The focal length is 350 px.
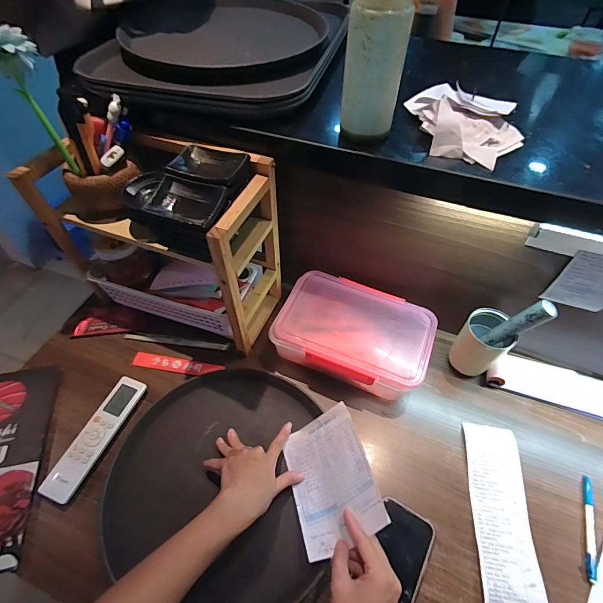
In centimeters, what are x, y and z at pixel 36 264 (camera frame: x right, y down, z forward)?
(-123.0, -17.3, 161.5)

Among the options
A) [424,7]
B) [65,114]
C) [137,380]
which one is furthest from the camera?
[424,7]

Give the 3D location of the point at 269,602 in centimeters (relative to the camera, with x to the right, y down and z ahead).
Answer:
(-4.0, 37.5, 43.4)

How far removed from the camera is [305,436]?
0.554 meters

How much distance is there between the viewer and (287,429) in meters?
0.567

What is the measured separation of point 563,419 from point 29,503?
83.7 centimetres

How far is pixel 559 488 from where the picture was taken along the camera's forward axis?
1.742 feet

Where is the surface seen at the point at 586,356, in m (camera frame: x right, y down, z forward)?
(0.554, 0.107, 0.677)

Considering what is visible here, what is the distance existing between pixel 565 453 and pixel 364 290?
0.413 m

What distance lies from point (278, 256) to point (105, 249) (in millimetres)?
304

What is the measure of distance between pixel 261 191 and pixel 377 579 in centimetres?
48.4

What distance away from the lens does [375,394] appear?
1.963ft

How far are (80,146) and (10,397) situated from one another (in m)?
0.435

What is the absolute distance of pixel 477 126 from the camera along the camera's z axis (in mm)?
433

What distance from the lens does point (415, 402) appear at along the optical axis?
607mm

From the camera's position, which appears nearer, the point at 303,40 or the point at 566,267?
the point at 566,267

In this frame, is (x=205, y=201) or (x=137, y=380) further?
(x=137, y=380)

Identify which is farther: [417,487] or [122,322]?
[122,322]

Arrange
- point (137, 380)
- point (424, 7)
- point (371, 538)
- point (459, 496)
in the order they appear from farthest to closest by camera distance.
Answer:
point (424, 7)
point (137, 380)
point (459, 496)
point (371, 538)

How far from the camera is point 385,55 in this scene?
1.223 ft

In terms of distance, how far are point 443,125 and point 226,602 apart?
63.9 centimetres

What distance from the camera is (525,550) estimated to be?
18.85 inches

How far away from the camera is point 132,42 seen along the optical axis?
0.573m
